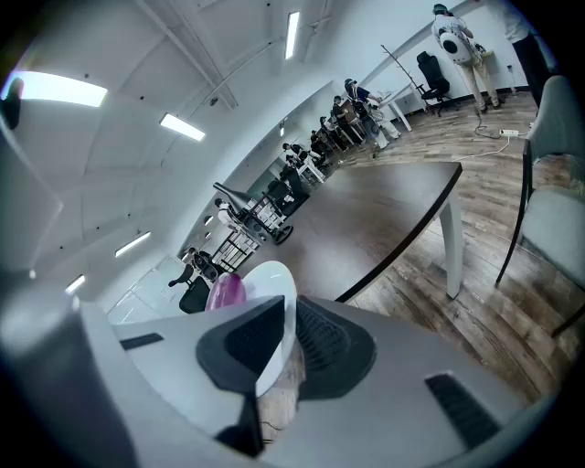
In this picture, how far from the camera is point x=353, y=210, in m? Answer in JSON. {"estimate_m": 0.432}
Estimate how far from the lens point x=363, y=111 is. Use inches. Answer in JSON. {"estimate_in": 79.0}
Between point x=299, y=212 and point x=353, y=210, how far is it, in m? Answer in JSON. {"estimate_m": 0.502}
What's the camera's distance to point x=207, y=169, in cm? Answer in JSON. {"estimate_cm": 356.1}
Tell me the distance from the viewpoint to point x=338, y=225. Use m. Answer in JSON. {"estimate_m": 0.444}
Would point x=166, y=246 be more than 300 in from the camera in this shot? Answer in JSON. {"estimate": false}
